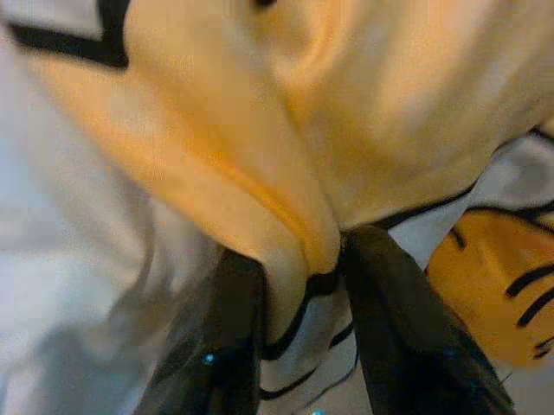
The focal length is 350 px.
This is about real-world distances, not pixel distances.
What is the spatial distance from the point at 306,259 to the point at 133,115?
47 mm

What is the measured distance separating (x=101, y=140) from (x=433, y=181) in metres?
0.087

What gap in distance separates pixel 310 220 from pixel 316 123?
2.1 cm

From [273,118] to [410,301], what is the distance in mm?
43

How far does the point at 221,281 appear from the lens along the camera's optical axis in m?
0.066

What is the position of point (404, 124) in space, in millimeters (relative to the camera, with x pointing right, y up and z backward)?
(29, 20, -82)

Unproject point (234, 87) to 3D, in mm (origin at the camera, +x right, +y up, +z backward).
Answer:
(-9, 22, -64)

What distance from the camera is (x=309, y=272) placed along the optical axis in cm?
8.3

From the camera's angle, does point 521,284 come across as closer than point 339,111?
No

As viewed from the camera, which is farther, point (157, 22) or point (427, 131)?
point (427, 131)

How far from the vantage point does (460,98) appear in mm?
84

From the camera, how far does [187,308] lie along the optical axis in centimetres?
6.6

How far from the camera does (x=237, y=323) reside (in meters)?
0.062

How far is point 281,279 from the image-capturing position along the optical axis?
7.5 cm

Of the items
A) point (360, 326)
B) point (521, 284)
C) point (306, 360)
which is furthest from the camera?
point (521, 284)

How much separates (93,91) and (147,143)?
0.013 metres

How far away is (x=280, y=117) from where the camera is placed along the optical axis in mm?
69

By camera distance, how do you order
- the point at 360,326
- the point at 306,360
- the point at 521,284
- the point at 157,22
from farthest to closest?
the point at 521,284 > the point at 306,360 > the point at 360,326 > the point at 157,22

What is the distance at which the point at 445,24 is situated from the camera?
0.074 meters

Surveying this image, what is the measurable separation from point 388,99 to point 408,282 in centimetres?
4.0

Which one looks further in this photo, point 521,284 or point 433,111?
point 521,284

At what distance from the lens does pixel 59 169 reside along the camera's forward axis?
71 millimetres

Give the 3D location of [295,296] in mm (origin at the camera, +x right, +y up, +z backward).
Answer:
(3, -20, -81)
